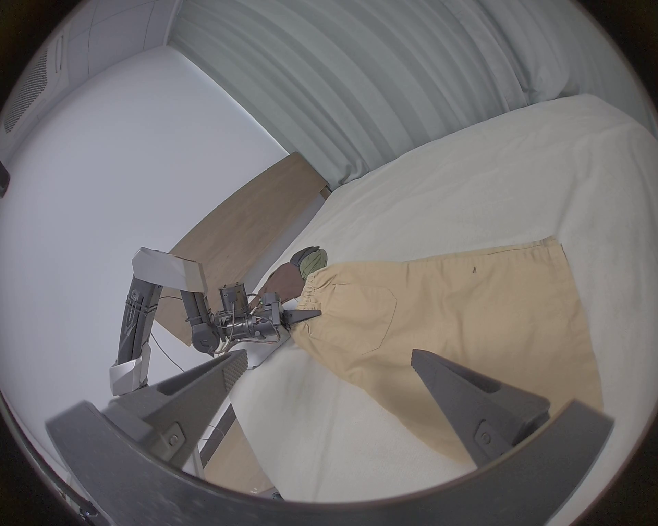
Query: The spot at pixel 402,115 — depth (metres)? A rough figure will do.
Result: roughly 0.81m
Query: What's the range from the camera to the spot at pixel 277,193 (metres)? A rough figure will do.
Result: roughly 1.17m
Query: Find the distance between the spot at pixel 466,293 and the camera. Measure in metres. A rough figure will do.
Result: roughly 0.20m
